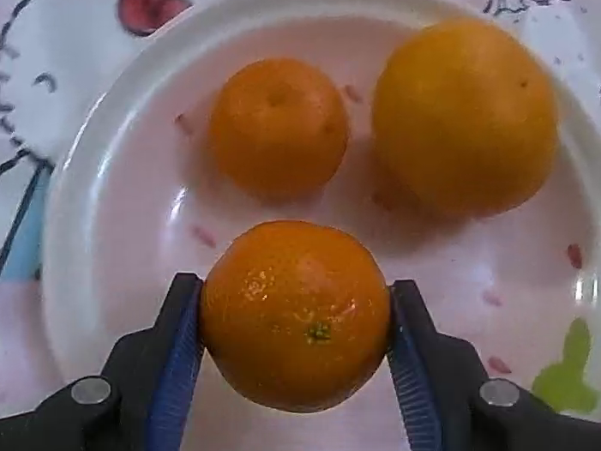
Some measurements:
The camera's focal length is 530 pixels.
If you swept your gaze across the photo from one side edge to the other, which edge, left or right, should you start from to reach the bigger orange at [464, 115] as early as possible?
right
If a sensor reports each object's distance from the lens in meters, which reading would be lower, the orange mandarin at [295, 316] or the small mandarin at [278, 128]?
the orange mandarin
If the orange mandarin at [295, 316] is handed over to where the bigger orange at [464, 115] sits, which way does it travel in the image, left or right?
right
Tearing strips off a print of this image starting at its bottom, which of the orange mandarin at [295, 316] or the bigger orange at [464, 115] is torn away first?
the orange mandarin
